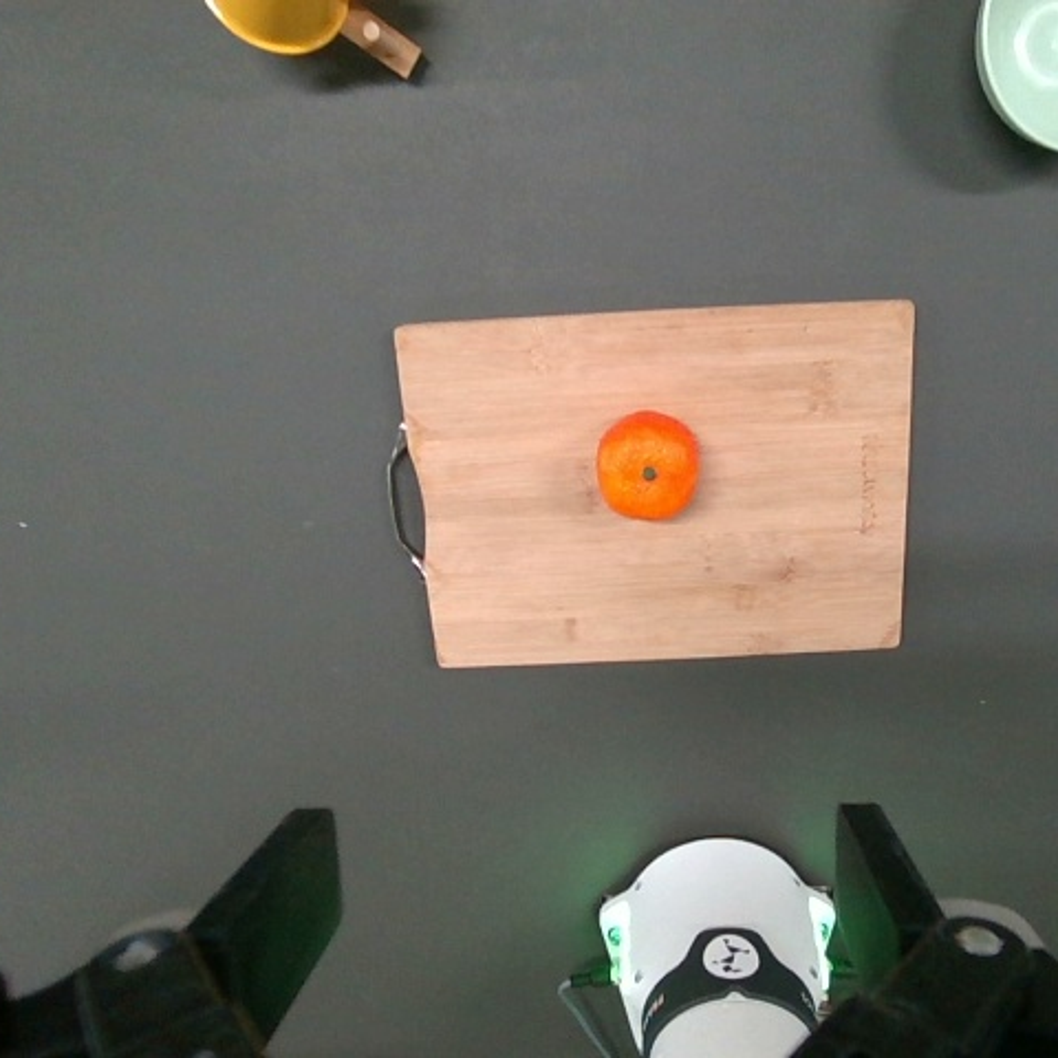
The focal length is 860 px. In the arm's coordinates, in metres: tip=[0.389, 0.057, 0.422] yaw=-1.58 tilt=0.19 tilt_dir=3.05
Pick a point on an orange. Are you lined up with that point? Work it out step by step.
Orange: at (649, 452)
Spot straight below the gripper: (634, 480)
Error right in the image ≈ 0.009 m
Error up in the image ≈ 0.016 m
Image right, in the arm's axes = (cos(yaw), sin(yaw)) = (cos(-1.58), sin(-1.58)) = (-0.009, -1.000)
Image up, in the arm's axes = (-sin(yaw), cos(yaw)) = (1.000, -0.009)
Move = error right * image right + error up * image up = 0.009 * (-0.009, -1.000) + 0.016 * (1.000, -0.009) = (0.016, -0.009) m
Goal = tip + move = (0.389, 0.057) + (0.016, -0.009) = (0.405, 0.048) m
Distance to move = sqrt(0.016^2 + (-0.009)^2) = 0.018 m
Lined up (within 0.02 m)? 0.018 < 0.02, so yes
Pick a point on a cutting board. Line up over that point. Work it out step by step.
Cutting board: at (785, 552)
Spot straight below the gripper: (634, 480)
Error right in the image ≈ 0.100 m
Error up in the image ≈ -0.064 m
Image right, in the arm's axes = (cos(yaw), sin(yaw)) = (cos(-1.58), sin(-1.58)) = (-0.009, -1.000)
Image up, in the arm's axes = (-sin(yaw), cos(yaw)) = (1.000, -0.009)
Move = error right * image right + error up * image up = 0.100 * (-0.009, -1.000) + (-0.064) * (1.000, -0.009) = (-0.065, -0.099) m
Goal = tip + move = (0.389, 0.057) + (-0.065, -0.099) = (0.324, -0.042) m
Distance to move = sqrt((-0.065)^2 + (-0.099)^2) = 0.118 m
Already lined up (within 0.02 m)? 0.118 >= 0.02, so no
